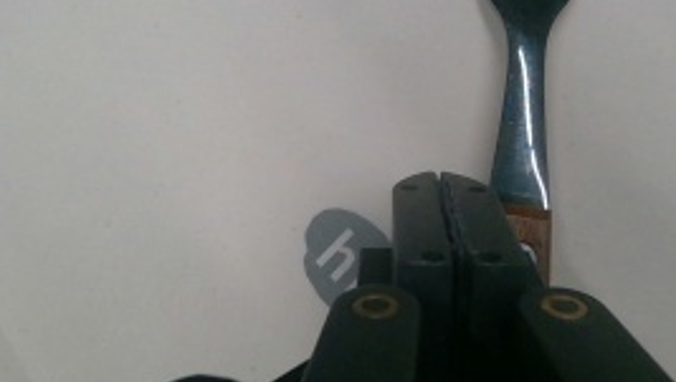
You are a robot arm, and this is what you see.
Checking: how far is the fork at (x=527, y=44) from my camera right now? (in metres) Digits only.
0.12

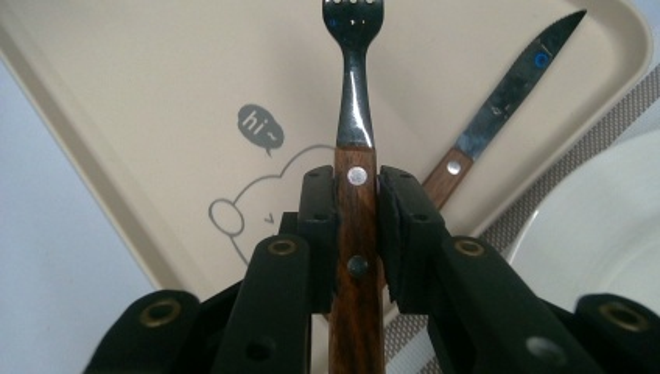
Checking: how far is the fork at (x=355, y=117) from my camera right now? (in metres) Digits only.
0.10

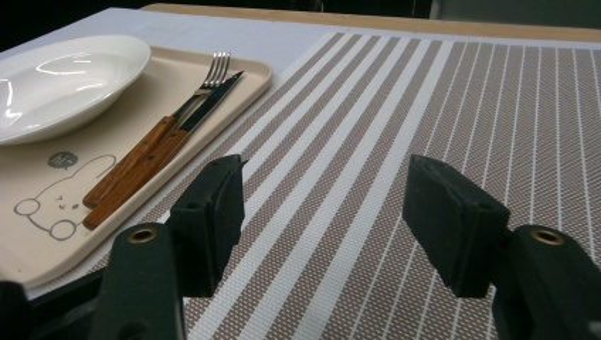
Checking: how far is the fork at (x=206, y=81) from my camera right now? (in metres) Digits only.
0.32

